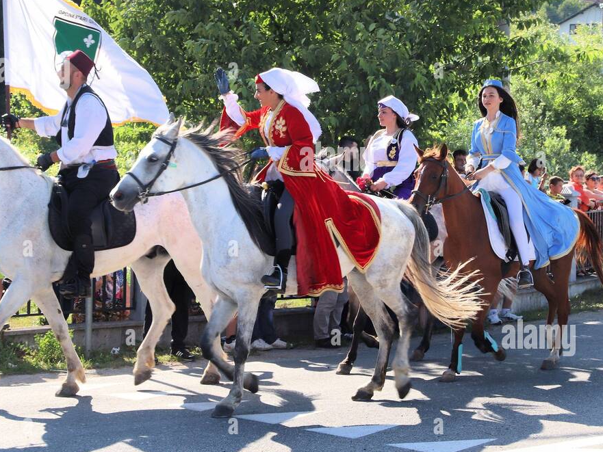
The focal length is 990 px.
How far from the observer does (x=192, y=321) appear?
38.7ft

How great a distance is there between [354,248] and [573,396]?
2.40 metres

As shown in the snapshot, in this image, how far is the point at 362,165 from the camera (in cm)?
1377

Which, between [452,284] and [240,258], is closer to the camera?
[240,258]

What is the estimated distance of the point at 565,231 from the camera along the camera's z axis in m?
10.7

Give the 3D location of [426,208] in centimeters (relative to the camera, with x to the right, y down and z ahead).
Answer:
(123, -17, 974)

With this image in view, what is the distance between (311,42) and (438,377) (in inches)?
227

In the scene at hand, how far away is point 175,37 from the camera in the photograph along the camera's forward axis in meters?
14.1

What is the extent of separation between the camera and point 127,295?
11929mm

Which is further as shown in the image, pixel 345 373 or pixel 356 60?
pixel 356 60

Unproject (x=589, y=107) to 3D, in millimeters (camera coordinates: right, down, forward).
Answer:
(11369, -4694, 38575)

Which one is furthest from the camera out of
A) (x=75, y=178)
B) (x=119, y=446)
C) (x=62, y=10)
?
(x=62, y=10)

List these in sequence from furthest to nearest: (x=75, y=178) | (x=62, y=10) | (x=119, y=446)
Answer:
(x=62, y=10), (x=75, y=178), (x=119, y=446)

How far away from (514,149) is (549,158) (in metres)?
23.1

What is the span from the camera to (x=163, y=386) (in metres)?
9.45

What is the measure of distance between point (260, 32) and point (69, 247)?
5.98 m

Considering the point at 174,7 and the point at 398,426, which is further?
the point at 174,7

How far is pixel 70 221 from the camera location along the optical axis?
8.56 meters

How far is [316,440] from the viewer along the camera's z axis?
7.13 metres

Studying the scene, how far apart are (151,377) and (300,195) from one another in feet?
9.13

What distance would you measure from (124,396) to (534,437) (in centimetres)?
371

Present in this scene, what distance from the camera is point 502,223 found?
1016cm

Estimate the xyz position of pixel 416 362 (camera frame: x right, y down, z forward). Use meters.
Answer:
(1.29, 1.53, 11.12)
